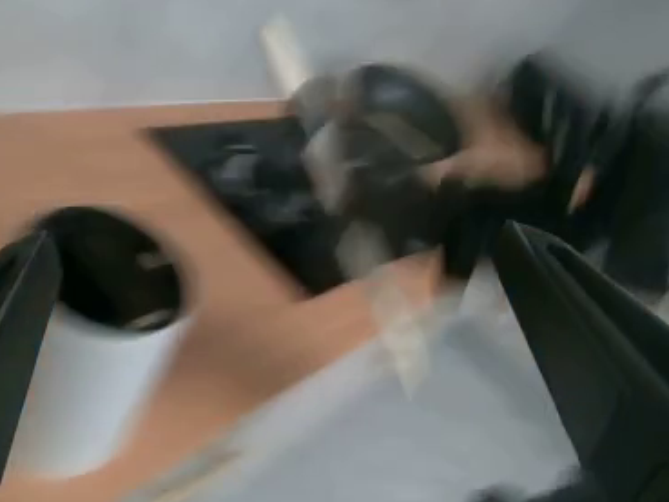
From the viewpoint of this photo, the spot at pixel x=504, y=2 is 175.1 cm away.
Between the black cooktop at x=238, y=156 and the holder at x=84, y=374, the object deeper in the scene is the black cooktop.
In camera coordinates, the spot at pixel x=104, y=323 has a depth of 39.4 cm.
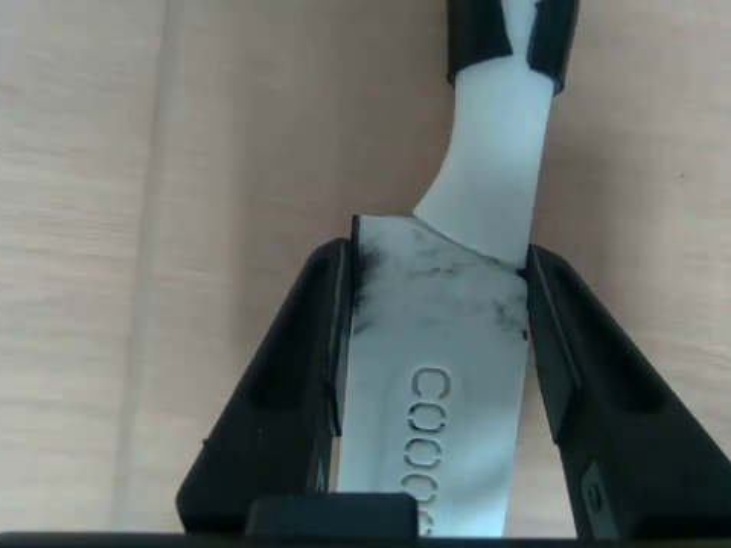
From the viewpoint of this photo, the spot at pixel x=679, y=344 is 13.3 cm away.
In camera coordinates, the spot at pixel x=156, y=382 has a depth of 14.6 cm.
